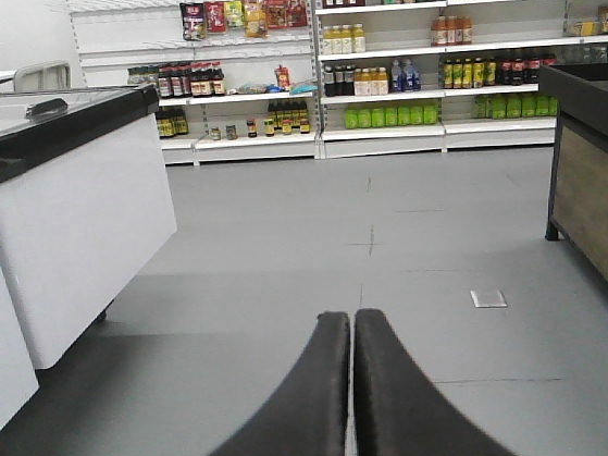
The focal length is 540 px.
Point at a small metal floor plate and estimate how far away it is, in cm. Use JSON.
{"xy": [484, 298], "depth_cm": 197.4}
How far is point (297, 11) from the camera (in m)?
3.976
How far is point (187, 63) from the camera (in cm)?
408.3
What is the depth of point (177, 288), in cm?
220.8
